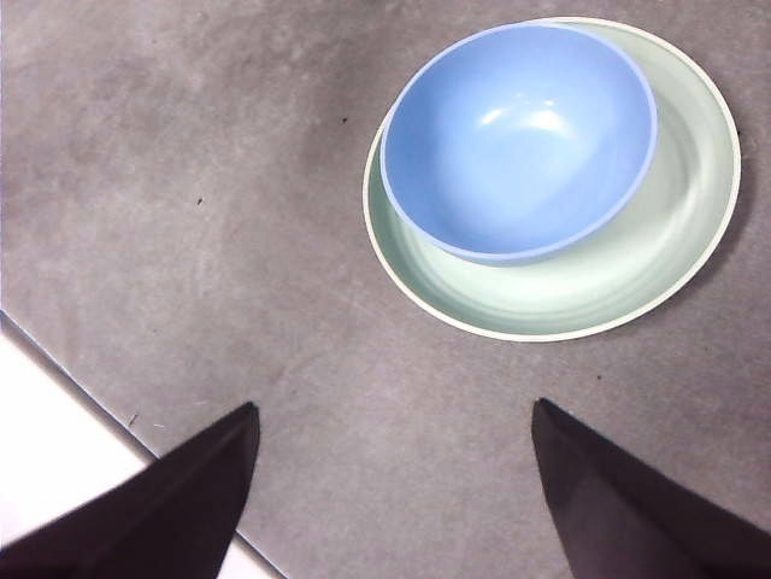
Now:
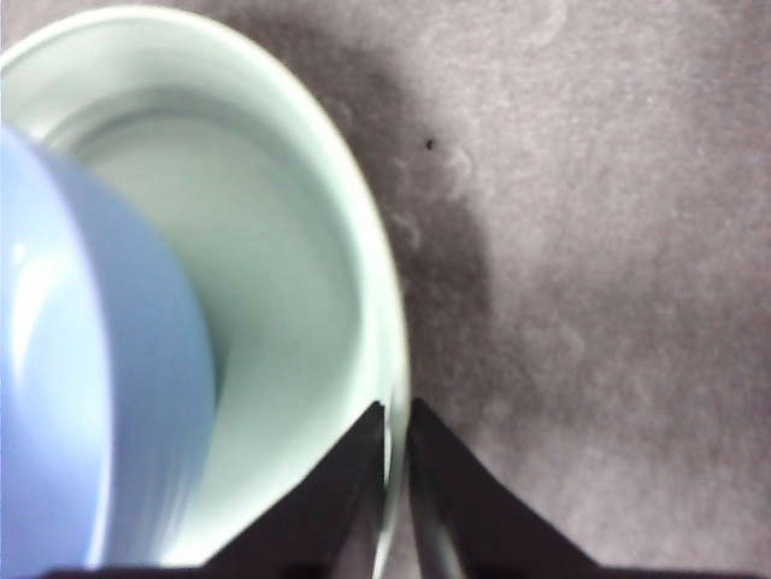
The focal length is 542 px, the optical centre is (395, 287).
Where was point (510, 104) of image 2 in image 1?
out of view
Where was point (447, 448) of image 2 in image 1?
on the gripper
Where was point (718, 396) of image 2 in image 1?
out of view
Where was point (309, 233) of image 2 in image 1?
[663, 150]
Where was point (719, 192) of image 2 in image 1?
out of view
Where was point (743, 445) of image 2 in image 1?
out of view
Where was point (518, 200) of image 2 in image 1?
out of view
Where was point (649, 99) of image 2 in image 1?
out of view
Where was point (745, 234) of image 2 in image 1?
out of view
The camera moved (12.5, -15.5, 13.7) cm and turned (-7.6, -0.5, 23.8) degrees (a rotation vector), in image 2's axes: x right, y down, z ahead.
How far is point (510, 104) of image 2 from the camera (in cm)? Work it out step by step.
Same point in image 1: out of view, so can't triangulate
Depth by eye ≈ 13.6 cm
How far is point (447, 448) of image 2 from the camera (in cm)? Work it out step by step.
Same point in image 1: it moves with the camera, so can't triangulate
Depth by eye ≈ 9.7 cm
